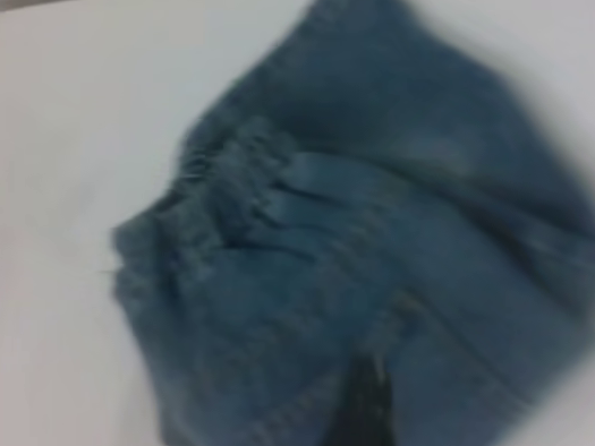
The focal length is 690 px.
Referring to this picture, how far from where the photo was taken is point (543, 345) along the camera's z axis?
319mm

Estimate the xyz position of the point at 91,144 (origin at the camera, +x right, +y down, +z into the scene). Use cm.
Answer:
(-17.6, -6.8, 59.5)

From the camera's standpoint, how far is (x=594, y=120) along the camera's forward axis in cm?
33.0

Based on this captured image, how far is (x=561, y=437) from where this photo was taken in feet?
1.054

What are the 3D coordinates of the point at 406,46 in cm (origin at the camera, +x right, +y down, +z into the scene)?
(6.4, -10.4, 40.6)

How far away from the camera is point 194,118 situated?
1.698 feet

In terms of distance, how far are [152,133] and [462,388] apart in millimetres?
323

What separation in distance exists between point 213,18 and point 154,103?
0.273ft

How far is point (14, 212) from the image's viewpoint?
25.99 inches

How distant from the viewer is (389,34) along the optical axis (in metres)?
0.414

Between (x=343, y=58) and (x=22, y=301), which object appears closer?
(x=343, y=58)

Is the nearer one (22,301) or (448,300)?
(448,300)

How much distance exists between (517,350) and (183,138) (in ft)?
0.984

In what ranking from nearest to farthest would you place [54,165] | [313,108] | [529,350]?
[529,350]
[313,108]
[54,165]

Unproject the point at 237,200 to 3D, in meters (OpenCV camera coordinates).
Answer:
(-0.040, -0.015, 0.456)

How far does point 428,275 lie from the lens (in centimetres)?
35.5

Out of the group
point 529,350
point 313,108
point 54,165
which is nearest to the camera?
point 529,350

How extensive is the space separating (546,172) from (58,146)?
444 mm

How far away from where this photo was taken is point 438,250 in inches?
13.90

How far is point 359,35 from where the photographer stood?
429 mm

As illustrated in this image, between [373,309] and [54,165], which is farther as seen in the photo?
[54,165]

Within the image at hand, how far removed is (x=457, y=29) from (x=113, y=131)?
0.311 metres

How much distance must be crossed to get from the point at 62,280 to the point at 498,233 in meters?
0.392
